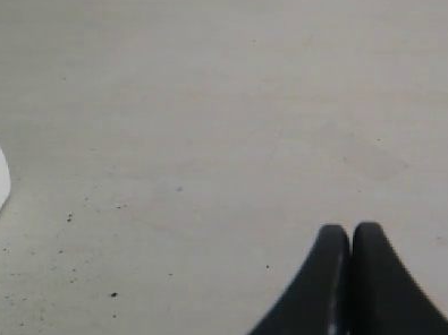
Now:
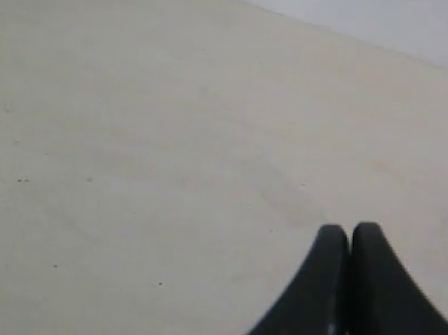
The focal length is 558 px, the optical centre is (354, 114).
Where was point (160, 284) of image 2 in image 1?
[266, 267]
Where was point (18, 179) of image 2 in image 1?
[117, 206]
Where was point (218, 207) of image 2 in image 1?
[301, 183]
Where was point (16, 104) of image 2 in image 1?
[98, 141]
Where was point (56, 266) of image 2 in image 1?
[169, 274]
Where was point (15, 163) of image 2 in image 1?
[111, 193]
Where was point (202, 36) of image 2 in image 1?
[247, 28]
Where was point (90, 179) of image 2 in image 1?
[179, 189]
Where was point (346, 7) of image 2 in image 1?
out of view
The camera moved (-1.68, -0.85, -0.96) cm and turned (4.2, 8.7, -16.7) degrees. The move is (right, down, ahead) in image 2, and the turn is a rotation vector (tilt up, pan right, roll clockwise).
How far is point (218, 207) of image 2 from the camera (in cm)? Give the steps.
Same point in image 1: (301, 183)
Lens distortion: small
Without the rotation = (301, 183) rotated by (-4.2, -8.7, 16.7) degrees = (189, 196)
Disparity in x = 189 - 218 = -29 px
Pixels from centre = 189 - 354 = -165 px
Depth = (focal length * move right - pixels from centre * move ahead) / disparity = (558 * (-1.68) - (-165) * (-0.96)) / (-29) = (-937.44 - 158.4) / (-29) = -1095.84 / (-29) = 37.8 cm
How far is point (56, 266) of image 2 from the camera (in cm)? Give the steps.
Same point in image 1: (169, 274)
Lens distortion: small
Without the rotation = (169, 274) rotated by (-4.2, -8.7, 16.7) degrees = (16, 253)
Disparity in x = 16 - 56 = -40 px
Pixels from centre = 16 - 354 = -338 px
Depth = (focal length * move right - pixels from centre * move ahead) / disparity = (558 * (-1.68) - (-338) * (-0.96)) / (-40) = (-937.44 - 324.48) / (-40) = -1261.92 / (-40) = 31.5 cm
